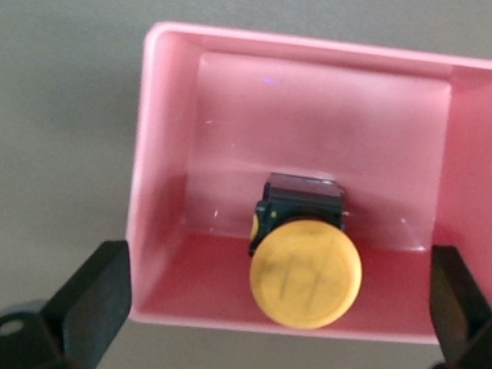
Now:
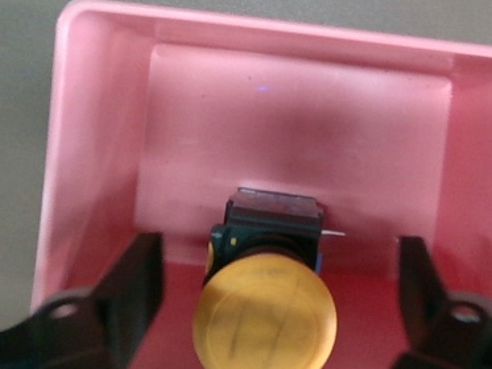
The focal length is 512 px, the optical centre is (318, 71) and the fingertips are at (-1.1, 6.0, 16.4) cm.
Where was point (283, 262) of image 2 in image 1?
[320, 226]
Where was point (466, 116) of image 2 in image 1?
[462, 115]
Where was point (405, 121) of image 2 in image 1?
[411, 119]
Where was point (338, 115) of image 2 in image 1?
[355, 113]
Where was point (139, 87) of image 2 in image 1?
[191, 89]
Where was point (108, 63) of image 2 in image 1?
[175, 71]
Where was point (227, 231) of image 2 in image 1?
[269, 205]
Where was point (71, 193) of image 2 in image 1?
[151, 177]
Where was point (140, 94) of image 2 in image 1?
[191, 94]
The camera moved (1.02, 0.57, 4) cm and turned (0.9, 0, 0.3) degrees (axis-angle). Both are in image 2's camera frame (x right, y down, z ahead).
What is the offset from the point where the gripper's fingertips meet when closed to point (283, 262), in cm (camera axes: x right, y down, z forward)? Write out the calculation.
Match in image 1: (320, 226)
Lens distortion: small
Corrected for the turn = (320, 226) rotated by (-0.9, 0, -0.3) degrees = (321, 235)
Shift in x = 321 - 283 = 38 px
Pixels from centre = 321 - 318 = 3 px
Depth = (focal length · move right - pixels from centre · move ahead) / shift = (512 · 1.02 - 3 · 4) / 38 = (522.24 - 12) / 38 = 510.24 / 38 = 13.4 cm
Right of the camera = (x - centre x) · depth / focal length = (283 - 318) · 13.4 / 512 = -0.9 cm
Down from the camera = (y - centre y) · depth / focal length = (262 - 71) · 13.4 / 512 = 5.0 cm
From the fingertips = (right, down, depth) - fingertips = (-0.9, 5.0, 13.4) - (-1.1, 6.0, 16.4) = (0.2, -1.0, -3.0) cm
Would closing now pinch that exact spot? maybe
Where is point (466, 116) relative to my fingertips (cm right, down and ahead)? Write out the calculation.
Match in image 1: (462, 115)
Lens distortion: small
Corrected for the turn = (462, 115) rotated by (-0.9, 0, -0.3) degrees = (462, 122)
Shift in y = 122 - 116 = 6 px, too small to triangulate
Estimated depth ≈ 20.2 cm
Right of the camera = (x - centre x) · depth / focal length = (466 - 318) · 20.2 / 512 = 5.8 cm
Down from the camera = (y - centre y) · depth / focal length = (116 - 71) · 20.2 / 512 = 1.8 cm
From the fingertips = (right, down, depth) - fingertips = (5.8, 1.8, 20.2) - (-1.1, 6.0, 16.4) = (6.9, -4.2, 3.8) cm
Would closing now pinch that exact spot? no
